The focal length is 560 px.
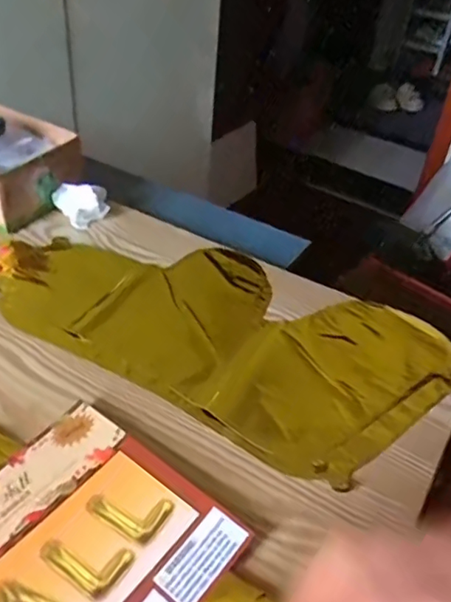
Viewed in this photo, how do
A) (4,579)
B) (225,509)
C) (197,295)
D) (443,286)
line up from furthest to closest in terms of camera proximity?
1. (443,286)
2. (197,295)
3. (225,509)
4. (4,579)

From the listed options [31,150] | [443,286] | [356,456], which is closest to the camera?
[356,456]

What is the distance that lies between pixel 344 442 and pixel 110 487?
0.172 metres

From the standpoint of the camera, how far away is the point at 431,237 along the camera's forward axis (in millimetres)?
2022

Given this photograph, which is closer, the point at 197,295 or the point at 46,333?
the point at 46,333

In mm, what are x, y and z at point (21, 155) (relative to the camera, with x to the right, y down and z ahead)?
(-233, -166, 634)

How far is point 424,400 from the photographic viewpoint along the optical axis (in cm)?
45.8

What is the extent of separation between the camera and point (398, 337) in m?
0.504

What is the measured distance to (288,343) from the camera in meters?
0.490

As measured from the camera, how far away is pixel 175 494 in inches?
14.38

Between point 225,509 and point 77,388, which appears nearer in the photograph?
point 225,509

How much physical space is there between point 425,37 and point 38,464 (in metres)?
2.222

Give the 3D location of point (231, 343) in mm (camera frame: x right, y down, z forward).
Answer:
(5, 37, 494)

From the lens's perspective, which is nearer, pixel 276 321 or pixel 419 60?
pixel 276 321

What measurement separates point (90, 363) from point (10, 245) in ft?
0.677

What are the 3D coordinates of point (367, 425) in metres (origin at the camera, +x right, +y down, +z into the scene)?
(0.109, 0.095, 0.432)

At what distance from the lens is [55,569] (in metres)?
0.330

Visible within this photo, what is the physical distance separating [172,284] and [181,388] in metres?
0.135

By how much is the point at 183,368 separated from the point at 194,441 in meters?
0.073

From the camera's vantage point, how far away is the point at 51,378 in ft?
1.470

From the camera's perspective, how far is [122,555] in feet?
1.106

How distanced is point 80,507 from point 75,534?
0.017 m

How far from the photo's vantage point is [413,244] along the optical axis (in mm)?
2034
